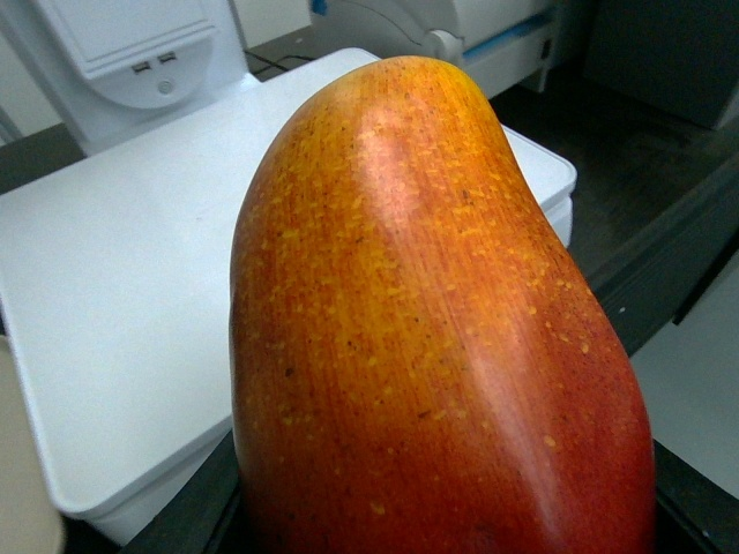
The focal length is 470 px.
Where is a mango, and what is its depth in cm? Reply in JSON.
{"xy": [427, 335], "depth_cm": 5.9}
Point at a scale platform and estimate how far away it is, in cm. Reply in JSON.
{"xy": [117, 290], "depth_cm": 27.9}
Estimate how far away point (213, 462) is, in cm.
7.6
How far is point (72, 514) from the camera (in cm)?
20.3
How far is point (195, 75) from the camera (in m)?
0.446
